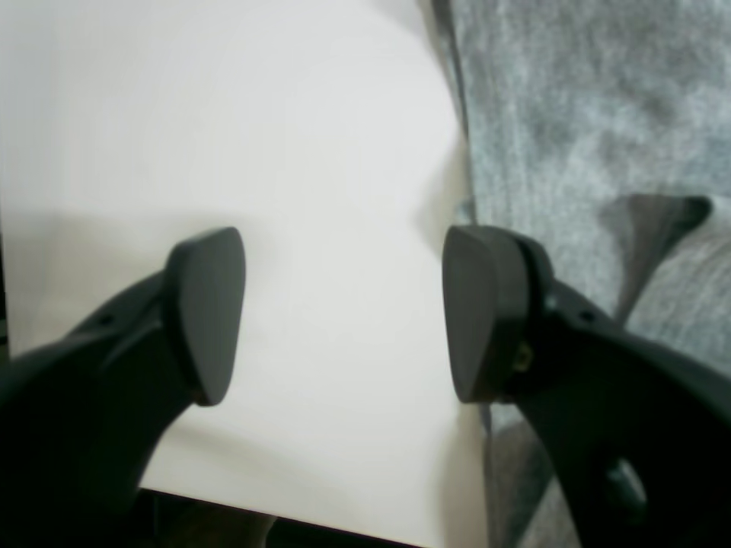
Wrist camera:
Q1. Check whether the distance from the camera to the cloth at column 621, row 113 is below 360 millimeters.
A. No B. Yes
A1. B. Yes

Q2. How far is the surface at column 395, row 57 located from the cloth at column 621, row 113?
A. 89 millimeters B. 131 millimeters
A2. A. 89 millimeters

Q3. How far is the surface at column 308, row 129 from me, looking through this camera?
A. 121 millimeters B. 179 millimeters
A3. B. 179 millimeters

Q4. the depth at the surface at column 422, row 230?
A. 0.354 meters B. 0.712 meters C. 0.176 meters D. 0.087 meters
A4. C. 0.176 meters

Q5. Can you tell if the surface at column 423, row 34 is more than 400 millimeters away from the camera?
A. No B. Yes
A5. A. No

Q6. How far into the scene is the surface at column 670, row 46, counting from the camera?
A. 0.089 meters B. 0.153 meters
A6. B. 0.153 meters

